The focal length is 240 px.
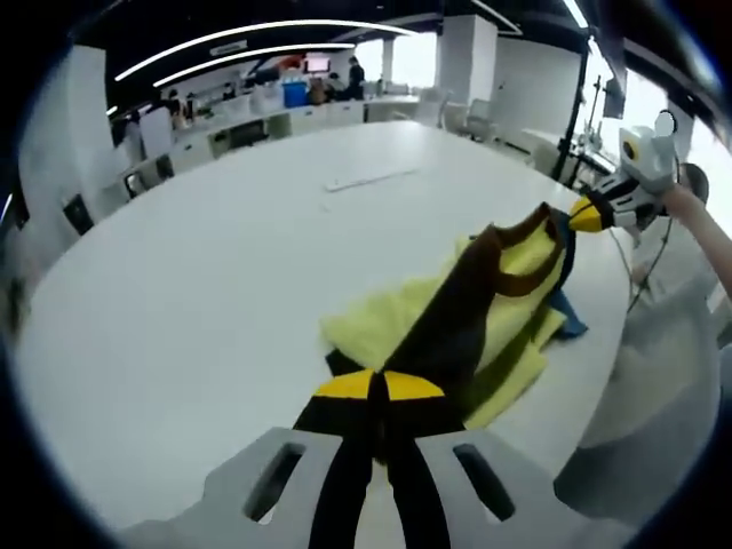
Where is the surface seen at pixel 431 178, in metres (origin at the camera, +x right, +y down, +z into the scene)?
(0.131, -0.211, 0.534)

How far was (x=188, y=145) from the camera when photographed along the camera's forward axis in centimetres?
139.4

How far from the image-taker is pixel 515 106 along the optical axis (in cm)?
339.3

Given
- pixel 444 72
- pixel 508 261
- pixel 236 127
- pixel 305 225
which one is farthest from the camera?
pixel 444 72

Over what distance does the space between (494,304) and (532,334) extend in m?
0.116

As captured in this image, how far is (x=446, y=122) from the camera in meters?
2.960

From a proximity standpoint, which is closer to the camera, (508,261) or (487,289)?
(487,289)

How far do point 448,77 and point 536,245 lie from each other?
15.679 ft

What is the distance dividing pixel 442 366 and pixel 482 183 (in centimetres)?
53.7

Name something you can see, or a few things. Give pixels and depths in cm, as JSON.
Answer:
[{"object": "thin flat white sheet", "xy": [366, 178], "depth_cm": 51.8}, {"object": "yellow garment", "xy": [509, 315], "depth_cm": 16.9}, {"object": "white table", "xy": [172, 286], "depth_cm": 28.0}]

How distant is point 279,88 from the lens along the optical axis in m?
1.670

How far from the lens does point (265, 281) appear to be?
0.969ft

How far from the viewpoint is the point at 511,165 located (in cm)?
69.1

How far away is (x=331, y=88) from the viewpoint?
6.361 ft

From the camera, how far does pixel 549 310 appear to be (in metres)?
0.239

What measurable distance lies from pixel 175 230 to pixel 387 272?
467 millimetres

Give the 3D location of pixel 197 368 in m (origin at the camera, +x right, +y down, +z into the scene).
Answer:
(-0.198, 0.111, 0.198)

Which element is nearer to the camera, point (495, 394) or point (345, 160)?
point (495, 394)
